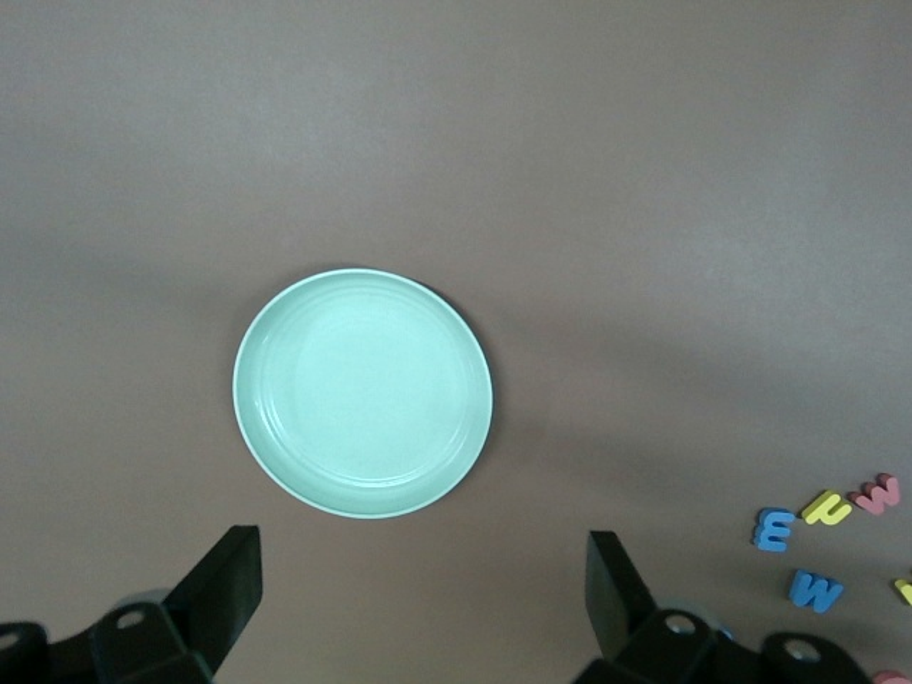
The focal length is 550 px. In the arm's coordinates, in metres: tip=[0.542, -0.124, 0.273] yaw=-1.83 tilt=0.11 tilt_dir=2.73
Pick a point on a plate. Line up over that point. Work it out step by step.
Plate: pixel (365, 398)
Where the gripper would land: (452, 358)
Error right in the picture ≈ -0.071 m
Error up in the picture ≈ -0.032 m
Picture right, in the arm's axes = (cos(yaw), sin(yaw)) = (cos(-1.83), sin(-1.83)) = (-0.256, -0.967)
Picture up, in the arm's axes = (-sin(yaw), cos(yaw)) = (0.967, -0.256)
Move = error right * picture right + error up * picture up = -0.071 * (-0.256, -0.967) + (-0.032) * (0.967, -0.256) = (-0.013, 0.077) m
Goal = tip + move = (0.542, -0.124) + (-0.013, 0.077) = (0.529, -0.047) m
Distance to move = sqrt((-0.013)^2 + 0.077^2) = 0.078 m
Lined up to begin with (within 0.02 m)? 0.078 >= 0.02, so no
